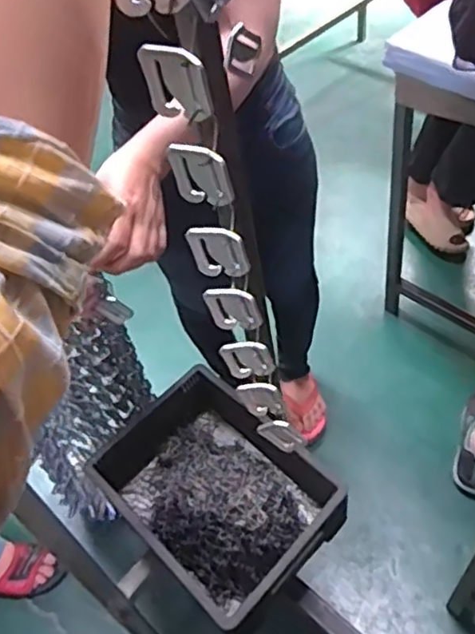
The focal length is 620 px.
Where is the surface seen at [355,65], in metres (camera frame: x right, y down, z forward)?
(0.483, -1.027, 2.386)

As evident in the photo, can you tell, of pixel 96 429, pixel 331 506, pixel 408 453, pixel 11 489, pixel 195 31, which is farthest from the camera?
pixel 408 453

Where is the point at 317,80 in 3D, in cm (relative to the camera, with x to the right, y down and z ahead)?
(32.4, -96.0, 238.0)

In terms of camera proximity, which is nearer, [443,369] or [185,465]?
[185,465]

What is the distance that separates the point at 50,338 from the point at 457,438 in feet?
4.309

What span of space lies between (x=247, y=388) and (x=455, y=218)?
144.8 cm

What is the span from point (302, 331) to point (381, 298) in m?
0.436

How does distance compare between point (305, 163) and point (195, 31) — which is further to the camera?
point (305, 163)

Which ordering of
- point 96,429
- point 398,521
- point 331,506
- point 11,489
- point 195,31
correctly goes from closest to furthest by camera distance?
point 11,489, point 195,31, point 331,506, point 96,429, point 398,521

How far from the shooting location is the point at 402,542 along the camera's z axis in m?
1.258

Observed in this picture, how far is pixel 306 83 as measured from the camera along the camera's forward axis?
237.9 centimetres

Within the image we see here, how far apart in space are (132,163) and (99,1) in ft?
1.145

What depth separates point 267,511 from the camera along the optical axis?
0.928 metres

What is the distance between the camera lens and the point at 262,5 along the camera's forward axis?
658 mm

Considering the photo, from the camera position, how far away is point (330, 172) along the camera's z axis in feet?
6.434

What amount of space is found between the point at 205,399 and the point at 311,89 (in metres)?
1.634

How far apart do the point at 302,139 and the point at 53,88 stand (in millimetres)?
733

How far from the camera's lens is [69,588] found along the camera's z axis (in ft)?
4.423

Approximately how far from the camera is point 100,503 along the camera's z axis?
1.380m

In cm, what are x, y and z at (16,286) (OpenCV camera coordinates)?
(-8.3, -1.3, 24.1)

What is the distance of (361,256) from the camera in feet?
5.891

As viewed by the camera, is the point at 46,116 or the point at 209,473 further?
the point at 209,473

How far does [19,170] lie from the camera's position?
0.796ft
